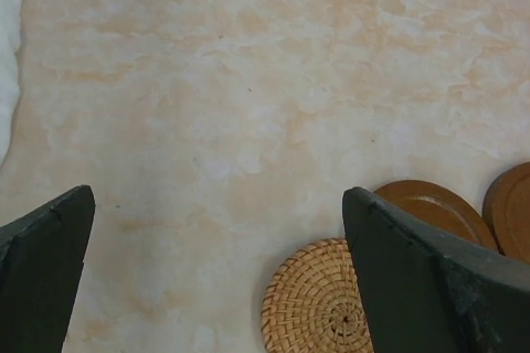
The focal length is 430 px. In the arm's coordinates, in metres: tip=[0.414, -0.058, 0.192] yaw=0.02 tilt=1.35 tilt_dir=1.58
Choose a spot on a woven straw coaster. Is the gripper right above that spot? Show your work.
Woven straw coaster: at (314, 323)
Spot straight below the gripper: (207, 283)
Error right in the picture: about 0.070 m
Error up in the picture: about -0.026 m
Picture right, in the arm's axes = (cos(yaw), sin(yaw)) = (cos(0.02), sin(0.02)) = (1.000, 0.020)
Picture up, in the arm's axes = (-sin(yaw), cos(yaw)) = (-0.020, 1.000)
Move = error right * picture right + error up * picture up = 0.070 * (1.000, 0.020) + (-0.026) * (-0.020, 1.000) = (0.071, -0.025) m
Goal = tip + move = (0.414, -0.058) + (0.071, -0.025) = (0.485, -0.083) m
Distance to move = sqrt(0.071^2 + (-0.025)^2) = 0.075 m
Lined up (within 0.02 m)? 0.075 >= 0.02, so no
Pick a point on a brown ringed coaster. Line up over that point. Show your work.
Brown ringed coaster: at (428, 202)
Spot straight below the gripper: (207, 283)
Error right in the picture: about 0.166 m
Error up in the picture: about 0.059 m
Picture right, in the arm's axes = (cos(yaw), sin(yaw)) = (cos(0.02), sin(0.02)) = (1.000, 0.020)
Picture up, in the arm's axes = (-sin(yaw), cos(yaw)) = (-0.020, 1.000)
Move = error right * picture right + error up * picture up = 0.166 * (1.000, 0.020) + 0.059 * (-0.020, 1.000) = (0.165, 0.062) m
Goal = tip + move = (0.414, -0.058) + (0.165, 0.062) = (0.579, 0.004) m
Distance to move = sqrt(0.165^2 + 0.062^2) = 0.176 m
Lined up before the move (within 0.02 m)? 0.176 >= 0.02, so no
